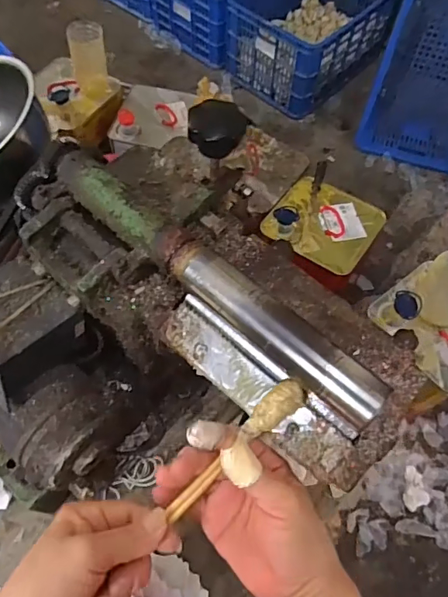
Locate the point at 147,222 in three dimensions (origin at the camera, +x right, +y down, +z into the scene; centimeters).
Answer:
(-5.8, -5.8, 35.6)

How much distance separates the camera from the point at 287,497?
304mm

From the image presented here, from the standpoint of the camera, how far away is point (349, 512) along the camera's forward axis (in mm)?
1122

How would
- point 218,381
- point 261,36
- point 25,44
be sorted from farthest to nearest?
point 25,44, point 261,36, point 218,381

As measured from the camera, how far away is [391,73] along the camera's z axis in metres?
1.667

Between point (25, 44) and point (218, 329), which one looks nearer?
point (218, 329)

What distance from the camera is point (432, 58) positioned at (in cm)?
164.2

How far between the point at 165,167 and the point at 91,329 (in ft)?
0.539

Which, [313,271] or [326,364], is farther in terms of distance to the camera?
[313,271]

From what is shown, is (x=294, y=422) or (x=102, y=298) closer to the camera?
(x=294, y=422)

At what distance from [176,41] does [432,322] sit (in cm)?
157.9

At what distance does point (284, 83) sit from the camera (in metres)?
1.697

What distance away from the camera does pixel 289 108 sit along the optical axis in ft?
5.721

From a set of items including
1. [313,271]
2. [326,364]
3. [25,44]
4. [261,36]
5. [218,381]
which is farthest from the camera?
[25,44]

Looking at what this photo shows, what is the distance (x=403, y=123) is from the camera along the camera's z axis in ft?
5.611

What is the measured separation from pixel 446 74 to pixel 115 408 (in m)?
1.775

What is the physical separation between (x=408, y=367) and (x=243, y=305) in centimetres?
13.7

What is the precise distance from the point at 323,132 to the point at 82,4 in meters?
1.387

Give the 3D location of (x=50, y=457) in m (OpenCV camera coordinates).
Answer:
(-0.139, 0.128, 0.374)

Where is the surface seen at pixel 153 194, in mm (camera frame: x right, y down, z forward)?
(-63, -93, 421)

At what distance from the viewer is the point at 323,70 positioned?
166.0 cm

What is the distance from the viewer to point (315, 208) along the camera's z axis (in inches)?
44.47

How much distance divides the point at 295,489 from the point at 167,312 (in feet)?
0.526
